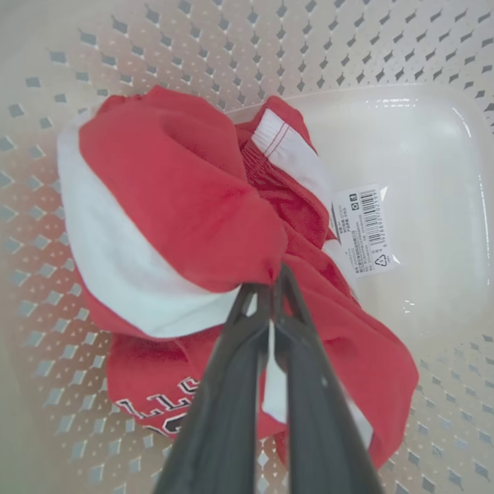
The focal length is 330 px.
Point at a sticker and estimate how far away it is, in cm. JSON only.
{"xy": [366, 229], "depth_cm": 25.1}
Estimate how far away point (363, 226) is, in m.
0.25
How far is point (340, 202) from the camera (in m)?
0.25
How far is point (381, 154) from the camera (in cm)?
24.4
